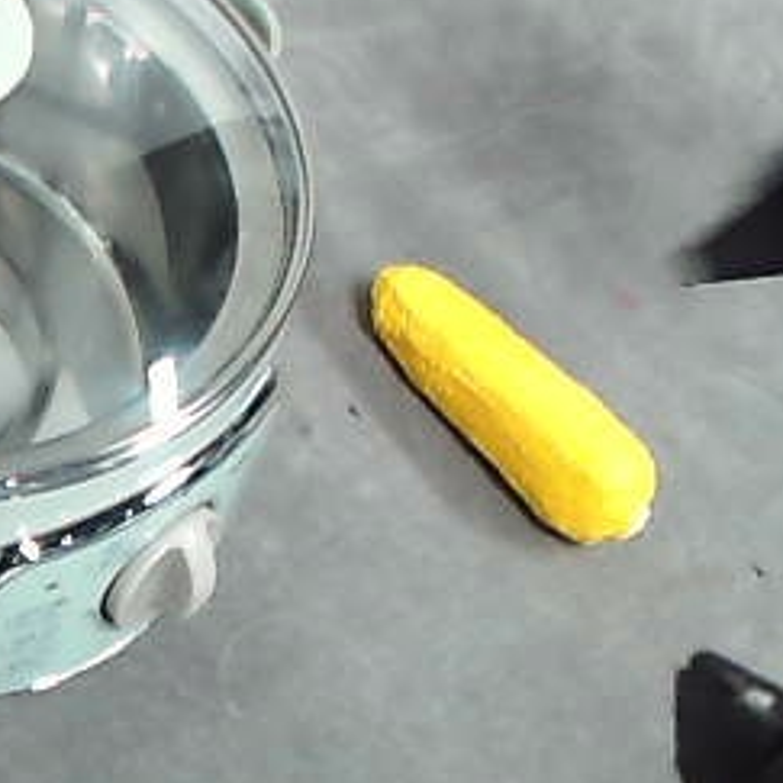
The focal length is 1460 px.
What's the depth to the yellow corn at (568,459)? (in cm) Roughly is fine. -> ~52 centimeters
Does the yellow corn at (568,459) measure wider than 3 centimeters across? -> yes
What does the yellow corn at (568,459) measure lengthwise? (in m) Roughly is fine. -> ~0.14 meters
